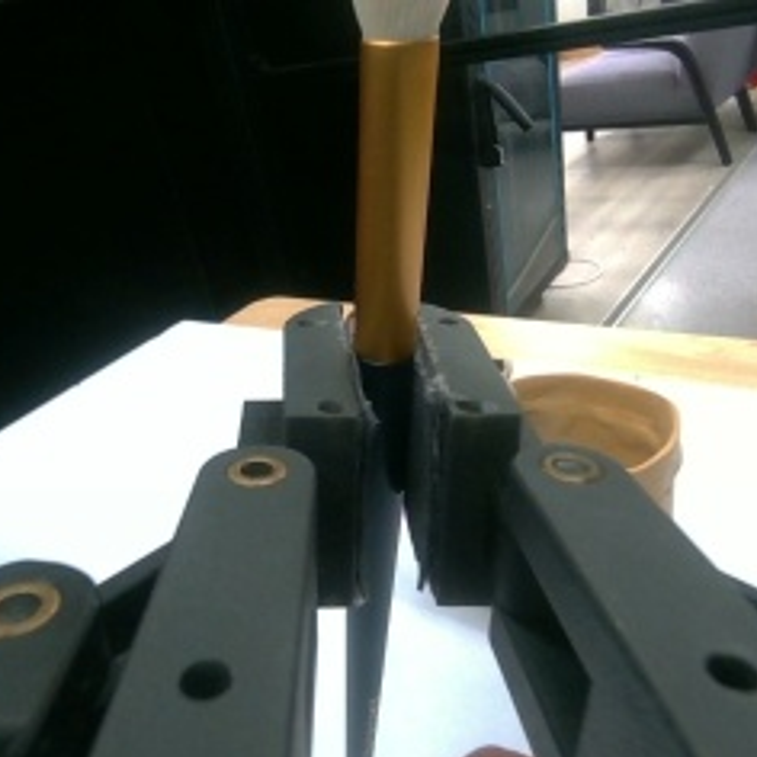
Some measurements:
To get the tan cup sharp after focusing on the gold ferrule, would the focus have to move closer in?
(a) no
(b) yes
a
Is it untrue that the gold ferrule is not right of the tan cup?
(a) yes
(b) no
b
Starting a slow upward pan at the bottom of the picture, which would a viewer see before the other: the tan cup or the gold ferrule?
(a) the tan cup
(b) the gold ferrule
a
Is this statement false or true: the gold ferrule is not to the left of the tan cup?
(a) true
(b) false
b
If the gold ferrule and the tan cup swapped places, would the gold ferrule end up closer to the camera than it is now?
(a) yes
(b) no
b
